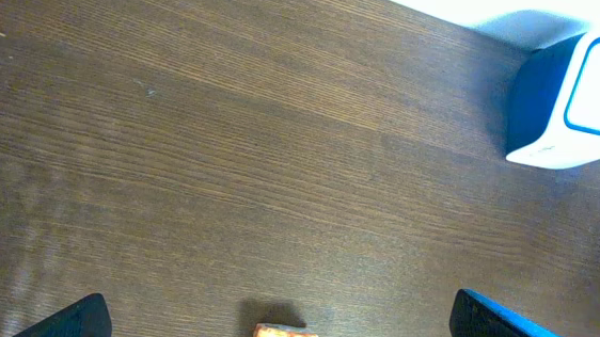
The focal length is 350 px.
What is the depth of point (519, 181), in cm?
39.3
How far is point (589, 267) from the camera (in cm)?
40.5
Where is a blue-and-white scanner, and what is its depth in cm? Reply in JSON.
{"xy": [565, 115], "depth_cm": 33.0}
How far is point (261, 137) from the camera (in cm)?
32.9
